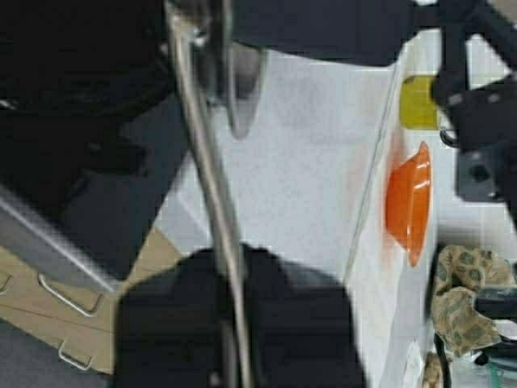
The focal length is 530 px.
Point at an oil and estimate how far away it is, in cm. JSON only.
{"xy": [418, 102], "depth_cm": 83.3}
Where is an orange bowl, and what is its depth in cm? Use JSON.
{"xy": [408, 203], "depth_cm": 75.3}
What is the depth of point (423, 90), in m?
0.827
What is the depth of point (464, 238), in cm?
143.6
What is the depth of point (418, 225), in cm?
90.0
